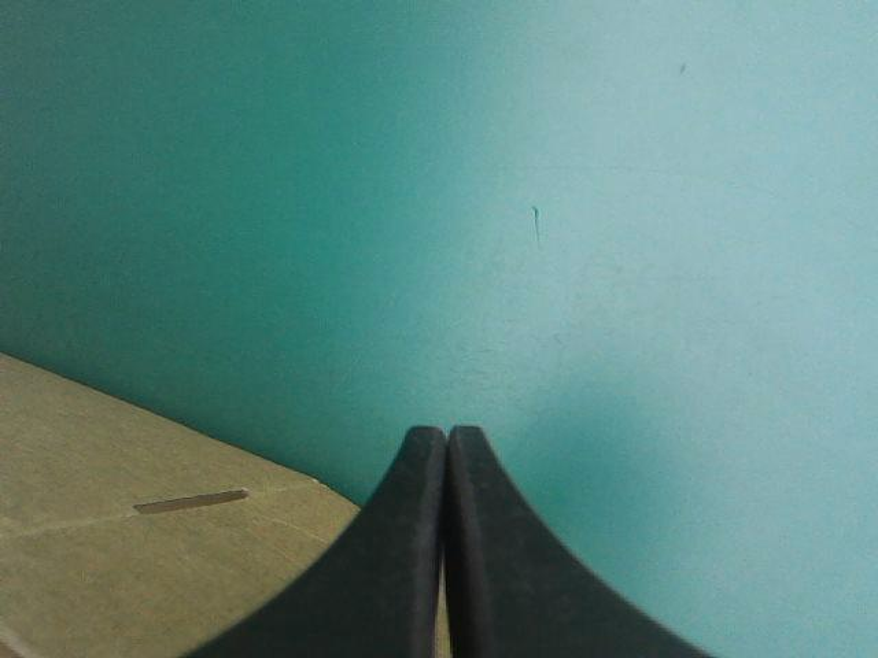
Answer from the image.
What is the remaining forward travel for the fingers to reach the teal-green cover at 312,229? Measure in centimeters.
20.9 centimeters
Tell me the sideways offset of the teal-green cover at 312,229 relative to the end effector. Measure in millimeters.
62 millimeters left
